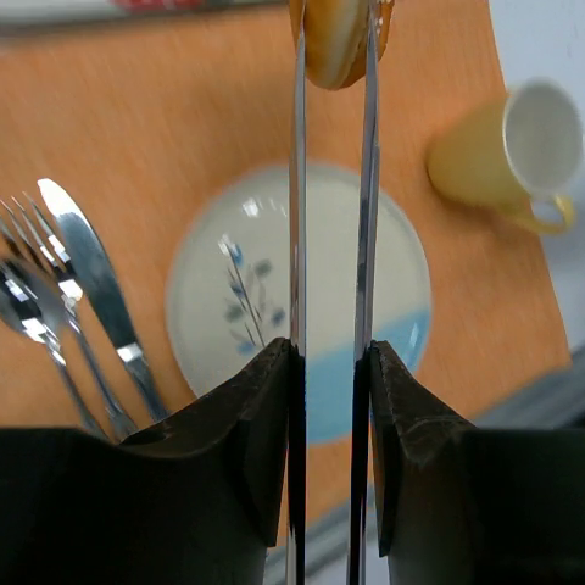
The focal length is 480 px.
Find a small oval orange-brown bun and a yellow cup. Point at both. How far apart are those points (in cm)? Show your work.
Small oval orange-brown bun: at (329, 61), depth: about 18.4 cm
Yellow cup: at (468, 161), depth: about 35.1 cm
Gap in the image plane: about 9.6 cm
Depth gap = 35.1 - 18.4 = 16.7 cm
Total distance = sqrt(gap in the image plane^2 + depth gap^2) = sqrt(9.6^2 + 16.7^2) = 19.3 cm
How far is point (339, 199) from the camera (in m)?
0.365
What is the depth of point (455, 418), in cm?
8.6
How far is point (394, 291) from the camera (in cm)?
39.2
